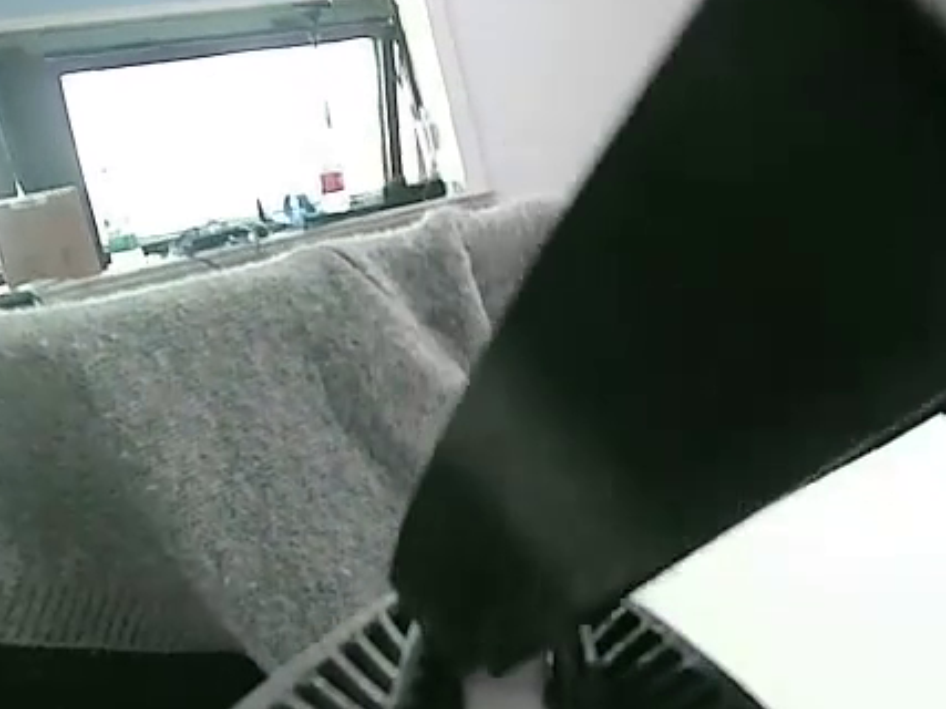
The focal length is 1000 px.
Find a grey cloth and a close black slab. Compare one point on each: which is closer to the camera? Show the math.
Grey cloth: at (178, 466), depth: about 38.0 cm
Close black slab: at (745, 362), depth: about 6.9 cm
Compare the depths: 6.9 < 38.0
Closer to the camera: close black slab
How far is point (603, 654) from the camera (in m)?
0.111
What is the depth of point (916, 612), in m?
0.530
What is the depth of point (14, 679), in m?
0.401
